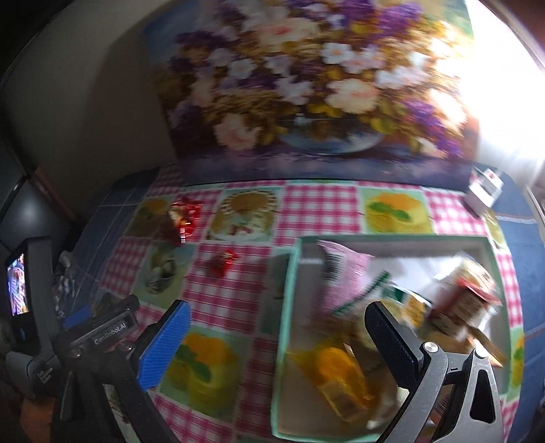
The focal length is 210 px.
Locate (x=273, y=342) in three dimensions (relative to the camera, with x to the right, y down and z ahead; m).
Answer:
(-0.003, 0.117, 0.218)

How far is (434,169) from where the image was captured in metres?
0.268

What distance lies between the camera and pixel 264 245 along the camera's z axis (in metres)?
0.296

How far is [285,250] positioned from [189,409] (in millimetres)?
254

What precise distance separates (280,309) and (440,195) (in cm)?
32.8

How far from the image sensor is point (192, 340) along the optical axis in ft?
0.770

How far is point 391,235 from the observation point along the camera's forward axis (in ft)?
0.753

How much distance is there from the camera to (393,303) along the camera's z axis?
0.541 ft

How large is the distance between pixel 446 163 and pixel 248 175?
366 millimetres

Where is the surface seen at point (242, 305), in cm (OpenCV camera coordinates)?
(-4.2, 8.2, 25.2)

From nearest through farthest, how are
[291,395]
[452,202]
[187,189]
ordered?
[291,395] < [452,202] < [187,189]

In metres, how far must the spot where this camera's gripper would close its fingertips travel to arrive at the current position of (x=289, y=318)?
0.092

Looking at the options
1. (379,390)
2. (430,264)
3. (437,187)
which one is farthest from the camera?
(437,187)

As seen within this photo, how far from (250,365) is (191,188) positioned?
367 mm

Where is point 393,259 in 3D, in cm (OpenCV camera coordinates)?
(15.0, 2.6, 23.7)

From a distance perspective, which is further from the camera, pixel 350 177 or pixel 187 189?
pixel 187 189

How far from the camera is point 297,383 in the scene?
18.3 centimetres

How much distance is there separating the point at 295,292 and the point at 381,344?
165mm

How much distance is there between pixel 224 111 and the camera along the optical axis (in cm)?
30.2

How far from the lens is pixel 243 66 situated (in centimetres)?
24.1

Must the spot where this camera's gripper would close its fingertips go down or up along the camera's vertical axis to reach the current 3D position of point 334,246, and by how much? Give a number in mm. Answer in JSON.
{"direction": "up", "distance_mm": 28}

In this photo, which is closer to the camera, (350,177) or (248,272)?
(248,272)

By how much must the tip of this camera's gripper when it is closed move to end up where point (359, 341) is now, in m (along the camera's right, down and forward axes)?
(0.072, 0.053, 0.028)

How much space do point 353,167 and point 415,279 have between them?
0.667 feet

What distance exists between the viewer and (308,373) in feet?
0.528

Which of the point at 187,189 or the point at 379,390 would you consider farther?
the point at 187,189

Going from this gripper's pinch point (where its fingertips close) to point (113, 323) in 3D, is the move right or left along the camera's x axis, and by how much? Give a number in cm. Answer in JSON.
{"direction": "left", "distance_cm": 12.7}
